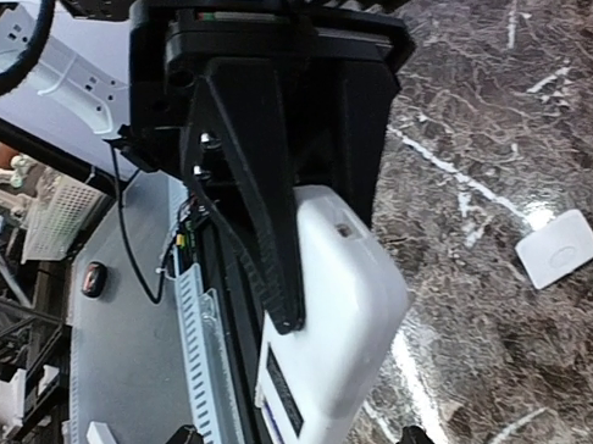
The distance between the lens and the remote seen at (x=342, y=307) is 3.9 inches.
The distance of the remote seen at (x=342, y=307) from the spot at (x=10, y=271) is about 151.0 inches.
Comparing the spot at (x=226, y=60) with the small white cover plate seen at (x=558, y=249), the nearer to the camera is the spot at (x=226, y=60).
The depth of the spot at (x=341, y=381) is 4.2 inches.
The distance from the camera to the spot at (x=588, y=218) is 8.5 inches.
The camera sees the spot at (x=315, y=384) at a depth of 4.6 inches.
